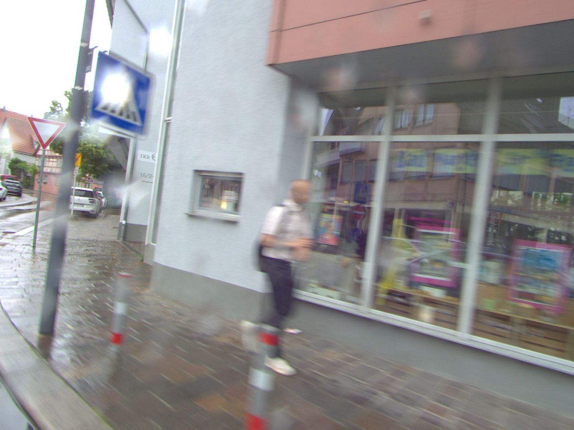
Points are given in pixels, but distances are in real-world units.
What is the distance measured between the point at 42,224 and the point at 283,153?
14.0 meters

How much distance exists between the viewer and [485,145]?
12.5 ft

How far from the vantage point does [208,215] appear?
219 inches

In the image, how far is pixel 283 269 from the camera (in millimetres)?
3477

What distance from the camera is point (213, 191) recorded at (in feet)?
21.1

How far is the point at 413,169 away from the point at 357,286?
70.5 inches

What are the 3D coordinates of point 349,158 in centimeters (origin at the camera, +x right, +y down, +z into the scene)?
(153, -131, 865)

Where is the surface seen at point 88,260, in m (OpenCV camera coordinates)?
(-4.52, 1.01, 8.14)

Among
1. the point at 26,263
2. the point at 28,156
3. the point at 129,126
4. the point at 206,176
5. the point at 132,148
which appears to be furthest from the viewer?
the point at 28,156

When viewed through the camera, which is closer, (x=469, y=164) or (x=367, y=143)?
(x=469, y=164)

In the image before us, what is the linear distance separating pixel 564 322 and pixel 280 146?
12.5 feet

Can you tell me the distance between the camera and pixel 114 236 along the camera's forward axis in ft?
43.7

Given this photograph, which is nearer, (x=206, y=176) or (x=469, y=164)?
(x=469, y=164)

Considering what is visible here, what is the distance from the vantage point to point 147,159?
12.5 m

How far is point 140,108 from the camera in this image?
14.6 ft

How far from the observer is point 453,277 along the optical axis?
4253mm

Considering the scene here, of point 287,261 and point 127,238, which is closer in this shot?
point 287,261

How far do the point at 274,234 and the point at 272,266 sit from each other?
30 cm

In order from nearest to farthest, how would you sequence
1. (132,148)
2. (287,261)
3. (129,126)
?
(287,261), (129,126), (132,148)

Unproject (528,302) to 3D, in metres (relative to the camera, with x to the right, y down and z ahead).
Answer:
(2.65, 0.92, 3.81)

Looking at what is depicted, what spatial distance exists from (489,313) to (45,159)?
216 feet

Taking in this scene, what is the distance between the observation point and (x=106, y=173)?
3404 cm

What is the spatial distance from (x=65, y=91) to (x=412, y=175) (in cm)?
396
